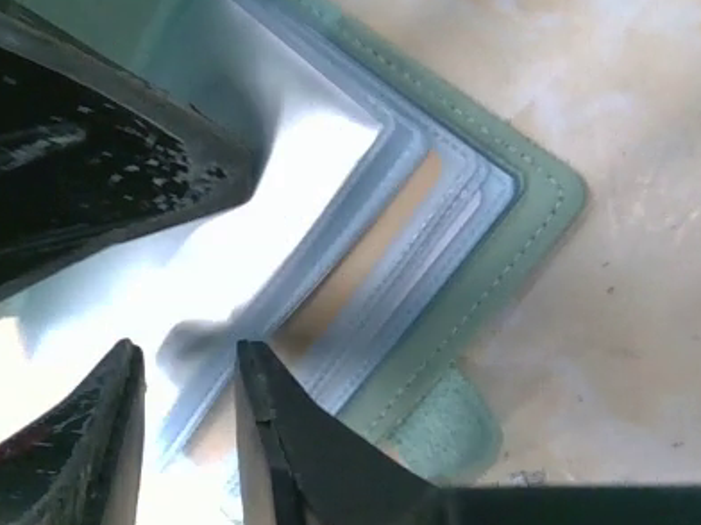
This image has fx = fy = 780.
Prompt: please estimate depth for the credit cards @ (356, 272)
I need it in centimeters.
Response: 15.9 cm

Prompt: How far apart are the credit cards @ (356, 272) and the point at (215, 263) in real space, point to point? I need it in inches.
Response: 1.3 in

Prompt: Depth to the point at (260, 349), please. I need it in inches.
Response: 5.4 in

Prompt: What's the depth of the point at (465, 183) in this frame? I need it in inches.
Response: 5.8 in

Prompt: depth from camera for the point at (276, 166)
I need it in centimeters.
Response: 16.3 cm

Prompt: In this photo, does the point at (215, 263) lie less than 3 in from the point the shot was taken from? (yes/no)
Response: no

